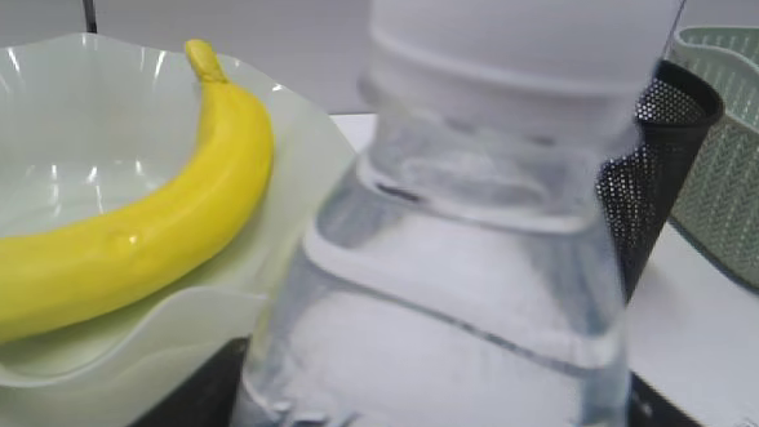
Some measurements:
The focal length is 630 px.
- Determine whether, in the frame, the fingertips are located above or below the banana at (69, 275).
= below
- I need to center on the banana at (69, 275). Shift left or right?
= left
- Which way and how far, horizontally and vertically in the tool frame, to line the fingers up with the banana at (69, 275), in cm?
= 11.3 left; 2.3 down
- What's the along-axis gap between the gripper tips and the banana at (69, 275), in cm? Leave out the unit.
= 9.1
